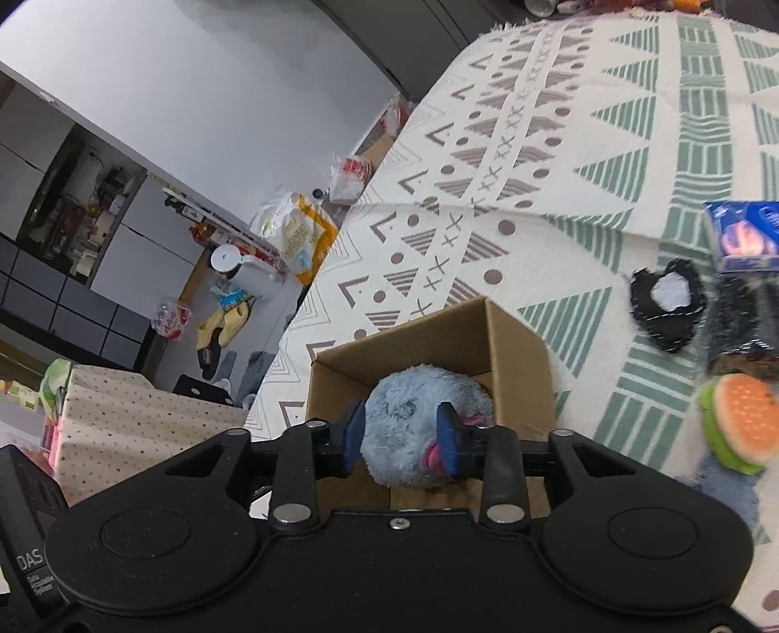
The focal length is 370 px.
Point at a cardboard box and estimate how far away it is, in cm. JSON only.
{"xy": [472, 339], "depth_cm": 22.7}
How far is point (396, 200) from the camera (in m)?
0.434
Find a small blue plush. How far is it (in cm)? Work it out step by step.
Position in the image: (398, 440)
Edges: (422, 488), (434, 366)
Apparent size = sqrt((434 - 422)^2 + (488 - 366)^2) = 123 px
True size: about 8.1 cm
Depth = focal length * true size / apparent size = 370 * 8.1 / 123 = 24.4 cm
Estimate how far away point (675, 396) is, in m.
0.175
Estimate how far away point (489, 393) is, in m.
0.257
